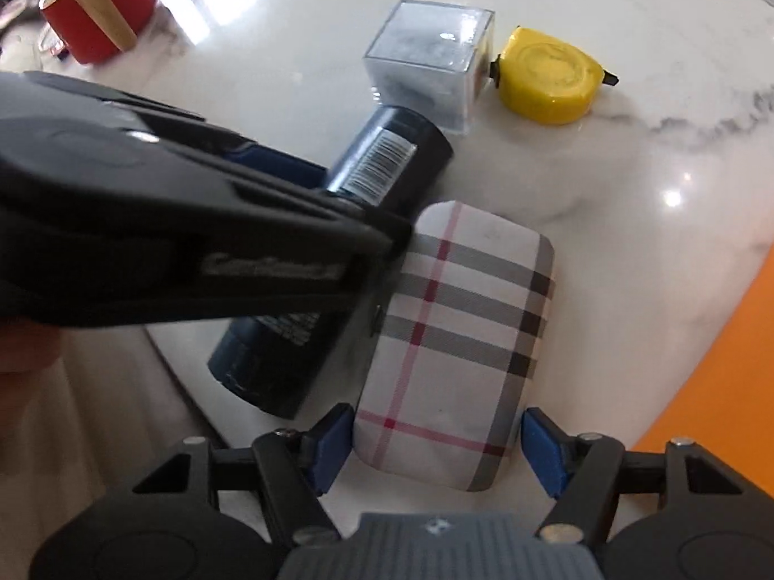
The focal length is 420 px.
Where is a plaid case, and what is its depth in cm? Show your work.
Pixel: (462, 342)
Endpoints: (417, 481), (495, 216)
Apparent size = √((495 − 417)² + (481 − 216)²) = 276 px
Actual size ≈ 8.7 cm
Distance = focal length × actual size / apparent size = 420 × 8.7 / 276 = 13.2 cm
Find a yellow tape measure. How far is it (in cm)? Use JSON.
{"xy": [547, 75], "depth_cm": 16.3}
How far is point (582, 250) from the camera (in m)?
0.169
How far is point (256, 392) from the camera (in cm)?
13.6
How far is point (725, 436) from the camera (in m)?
0.136
